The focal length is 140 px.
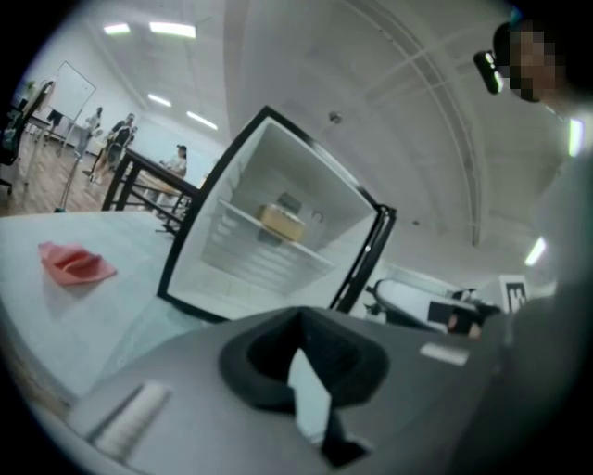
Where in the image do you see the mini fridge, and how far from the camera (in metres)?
[306,181], 0.399 metres

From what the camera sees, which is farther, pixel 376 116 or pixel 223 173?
pixel 376 116

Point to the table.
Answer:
(83,325)

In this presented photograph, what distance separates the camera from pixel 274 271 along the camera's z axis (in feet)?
1.64

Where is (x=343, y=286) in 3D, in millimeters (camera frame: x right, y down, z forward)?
(124, 133, 357)

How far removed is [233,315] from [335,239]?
14.56 inches

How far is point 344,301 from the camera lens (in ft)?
1.11

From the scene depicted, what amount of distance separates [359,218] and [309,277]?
25.6 cm

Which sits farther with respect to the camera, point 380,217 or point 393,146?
point 393,146

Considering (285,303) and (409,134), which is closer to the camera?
(285,303)

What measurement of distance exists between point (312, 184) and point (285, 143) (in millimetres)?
150

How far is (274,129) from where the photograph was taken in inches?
9.78

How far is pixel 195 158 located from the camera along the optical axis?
8.780ft

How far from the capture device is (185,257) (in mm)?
230

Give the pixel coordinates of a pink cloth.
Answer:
(76, 263)

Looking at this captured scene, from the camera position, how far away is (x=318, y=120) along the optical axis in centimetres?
224.4

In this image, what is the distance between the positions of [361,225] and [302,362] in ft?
1.34

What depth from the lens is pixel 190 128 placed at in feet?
8.08

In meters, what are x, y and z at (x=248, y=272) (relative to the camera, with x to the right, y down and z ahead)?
(-0.171, 0.123, 0.467)

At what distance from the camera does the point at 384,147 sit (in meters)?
2.11

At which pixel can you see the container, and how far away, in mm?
(281, 222), 301 mm
